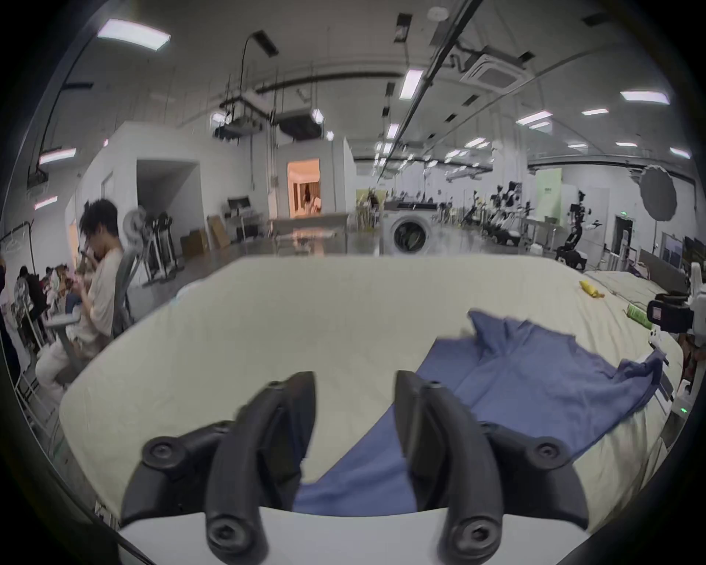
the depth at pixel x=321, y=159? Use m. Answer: 6.075 meters from the camera.
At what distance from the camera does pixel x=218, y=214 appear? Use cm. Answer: Close to 472.1 centimeters.
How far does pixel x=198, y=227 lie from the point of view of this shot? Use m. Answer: It's 4.247 meters away.
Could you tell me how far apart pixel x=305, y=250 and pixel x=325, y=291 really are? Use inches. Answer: I get 107.8 inches.
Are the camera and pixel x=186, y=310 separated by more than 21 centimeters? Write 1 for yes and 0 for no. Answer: 1
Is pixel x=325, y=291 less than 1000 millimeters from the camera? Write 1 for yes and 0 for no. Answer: 1
